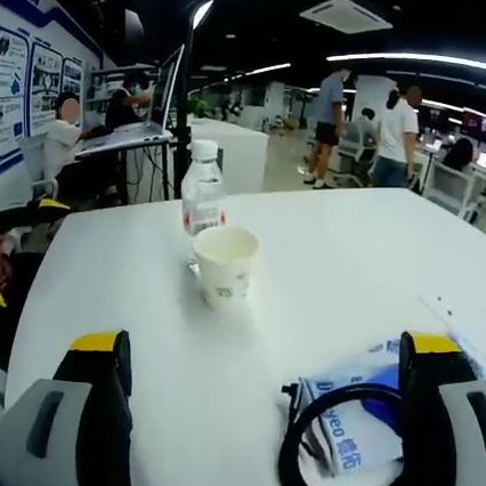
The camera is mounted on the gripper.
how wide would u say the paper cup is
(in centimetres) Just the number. 5.4
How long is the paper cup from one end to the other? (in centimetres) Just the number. 9.7
